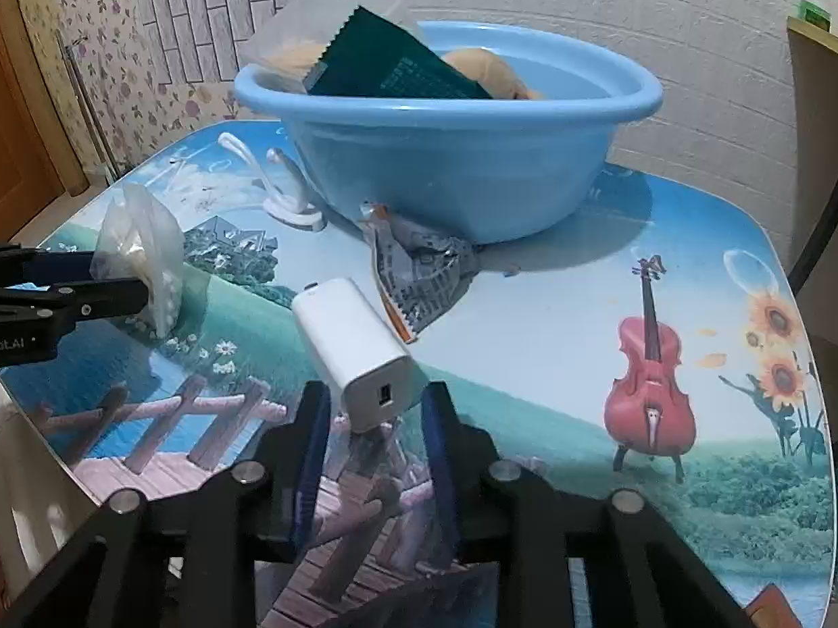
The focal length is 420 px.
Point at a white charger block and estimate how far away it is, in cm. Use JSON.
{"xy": [352, 349], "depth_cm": 13.3}
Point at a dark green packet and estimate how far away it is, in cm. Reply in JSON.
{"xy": [388, 66], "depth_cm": 14.0}
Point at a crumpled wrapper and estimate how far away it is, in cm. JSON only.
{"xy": [422, 273], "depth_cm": 18.0}
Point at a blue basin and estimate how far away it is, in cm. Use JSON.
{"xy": [447, 172], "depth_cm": 16.9}
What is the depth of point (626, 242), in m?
0.221
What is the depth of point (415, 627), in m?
0.096
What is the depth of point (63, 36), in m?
1.065
